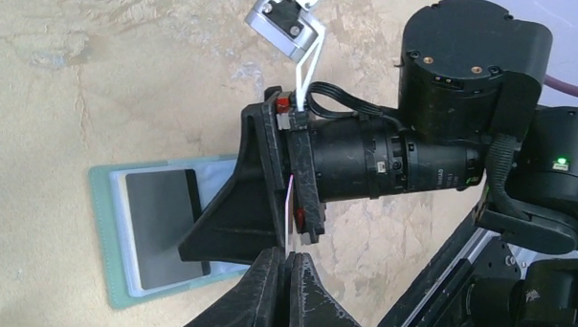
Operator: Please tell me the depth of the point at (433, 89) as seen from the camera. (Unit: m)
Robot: 0.198 m
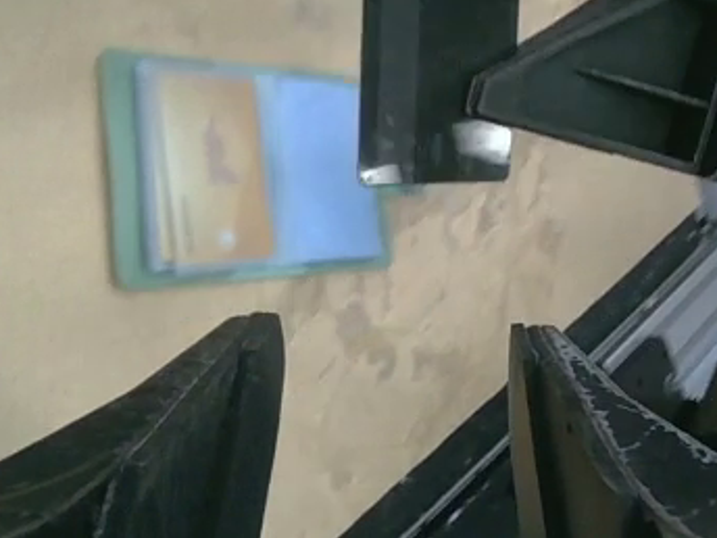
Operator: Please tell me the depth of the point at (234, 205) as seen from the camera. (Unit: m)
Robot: 0.425 m
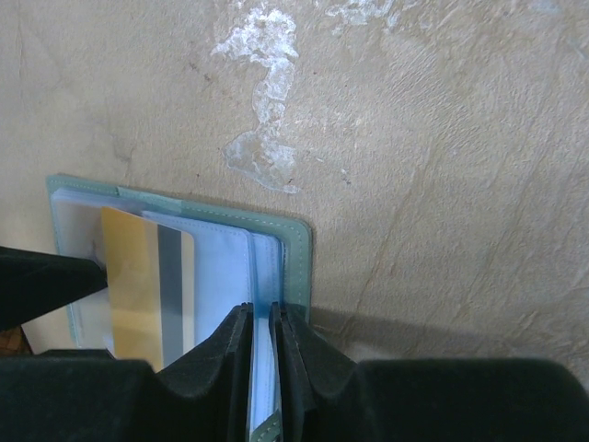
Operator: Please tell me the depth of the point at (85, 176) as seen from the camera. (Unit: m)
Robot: 0.199 m
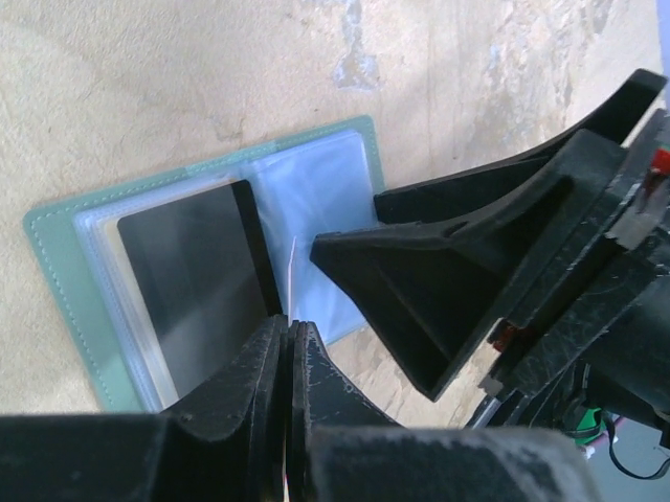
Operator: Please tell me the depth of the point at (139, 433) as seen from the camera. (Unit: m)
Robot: 0.032 m
